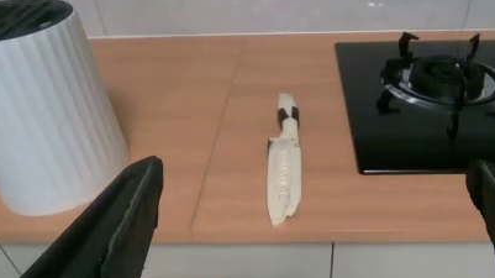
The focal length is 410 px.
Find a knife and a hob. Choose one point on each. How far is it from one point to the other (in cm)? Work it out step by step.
Knife: at (284, 174), depth ~ 50.6 cm
Hob: at (488, 105), depth ~ 65.3 cm
Offset in the image plane ~ 34.8 cm
Depth offset = 65.3 - 50.6 = 14.7 cm
Straight-line distance = sqrt(offset in the image plane**2 + depth offset**2) = sqrt(34.8**2 + 14.7**2) = 37.8 cm
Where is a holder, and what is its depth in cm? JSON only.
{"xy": [19, 105], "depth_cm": 38.6}
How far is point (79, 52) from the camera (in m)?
0.423
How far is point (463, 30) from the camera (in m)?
0.917
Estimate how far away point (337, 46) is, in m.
0.837
